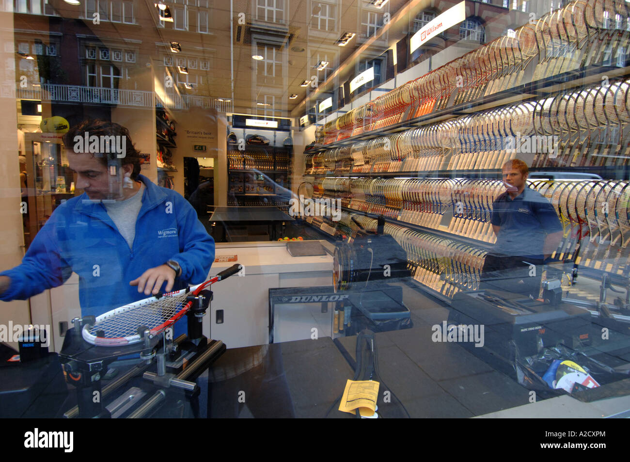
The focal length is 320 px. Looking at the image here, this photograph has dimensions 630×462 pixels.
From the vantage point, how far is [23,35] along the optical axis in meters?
1.25

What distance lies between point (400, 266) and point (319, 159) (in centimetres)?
270

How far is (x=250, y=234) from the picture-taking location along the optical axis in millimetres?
3377

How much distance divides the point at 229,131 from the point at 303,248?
152 cm

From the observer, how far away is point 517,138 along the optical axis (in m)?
2.06

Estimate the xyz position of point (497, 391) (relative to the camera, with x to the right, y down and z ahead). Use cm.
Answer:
(53, 46, 92)

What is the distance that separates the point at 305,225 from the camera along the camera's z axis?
4238mm

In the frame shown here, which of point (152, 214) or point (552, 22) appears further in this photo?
point (552, 22)

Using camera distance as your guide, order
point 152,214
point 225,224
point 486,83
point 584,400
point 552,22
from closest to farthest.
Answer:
point 584,400 → point 152,214 → point 552,22 → point 486,83 → point 225,224

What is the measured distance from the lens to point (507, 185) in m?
2.14

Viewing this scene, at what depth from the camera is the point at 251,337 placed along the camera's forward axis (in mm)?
2236

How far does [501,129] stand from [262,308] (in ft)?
6.77

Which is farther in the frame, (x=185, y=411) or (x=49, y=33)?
(x=49, y=33)

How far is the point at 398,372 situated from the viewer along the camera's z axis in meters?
1.00

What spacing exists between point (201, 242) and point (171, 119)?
143 cm

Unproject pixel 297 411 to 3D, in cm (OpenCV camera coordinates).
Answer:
(-5, 46, 82)

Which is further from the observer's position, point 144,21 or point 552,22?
point 144,21

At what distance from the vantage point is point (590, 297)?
1.61 metres

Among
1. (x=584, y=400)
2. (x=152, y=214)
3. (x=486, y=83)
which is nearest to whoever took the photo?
(x=584, y=400)

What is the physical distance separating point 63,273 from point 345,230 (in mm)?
2790

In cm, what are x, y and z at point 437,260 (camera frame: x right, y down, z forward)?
(106, 26, 274)

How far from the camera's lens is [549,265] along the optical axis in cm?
199

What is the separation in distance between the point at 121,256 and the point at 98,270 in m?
0.09
